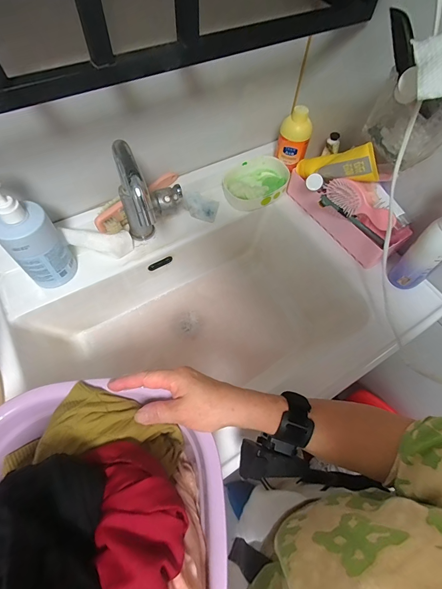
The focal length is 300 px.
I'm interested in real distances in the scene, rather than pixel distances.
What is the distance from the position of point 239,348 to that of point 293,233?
26.4 centimetres

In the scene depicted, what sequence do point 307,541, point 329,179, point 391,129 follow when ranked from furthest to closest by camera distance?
1. point 329,179
2. point 391,129
3. point 307,541

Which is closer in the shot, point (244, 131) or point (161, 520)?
point (161, 520)

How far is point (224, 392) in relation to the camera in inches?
12.49

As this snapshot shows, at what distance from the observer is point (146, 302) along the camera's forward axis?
2.141 feet

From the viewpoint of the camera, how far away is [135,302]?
0.628m

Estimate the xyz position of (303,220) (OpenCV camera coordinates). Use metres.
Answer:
(0.169, -0.151, 0.608)

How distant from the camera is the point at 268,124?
66.0 centimetres

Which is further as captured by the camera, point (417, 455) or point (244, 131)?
point (244, 131)

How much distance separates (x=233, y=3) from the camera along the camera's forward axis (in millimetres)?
549

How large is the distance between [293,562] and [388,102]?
1.724 feet

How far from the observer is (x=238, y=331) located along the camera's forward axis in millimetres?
633

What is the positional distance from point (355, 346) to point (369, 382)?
1.233 ft

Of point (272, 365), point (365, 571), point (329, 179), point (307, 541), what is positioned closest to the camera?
point (365, 571)

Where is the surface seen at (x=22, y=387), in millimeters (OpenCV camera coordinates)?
(-284, 133, 436)

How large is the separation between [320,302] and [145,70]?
18.44 inches

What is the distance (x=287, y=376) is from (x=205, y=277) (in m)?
0.286

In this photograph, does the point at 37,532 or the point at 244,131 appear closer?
the point at 37,532

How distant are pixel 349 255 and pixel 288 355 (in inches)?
8.86

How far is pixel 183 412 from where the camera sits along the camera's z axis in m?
0.305

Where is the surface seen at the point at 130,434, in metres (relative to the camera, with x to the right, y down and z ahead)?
(-0.094, 0.146, 0.317)

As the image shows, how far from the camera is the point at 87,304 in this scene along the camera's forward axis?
565 mm

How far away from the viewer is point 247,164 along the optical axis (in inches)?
25.36
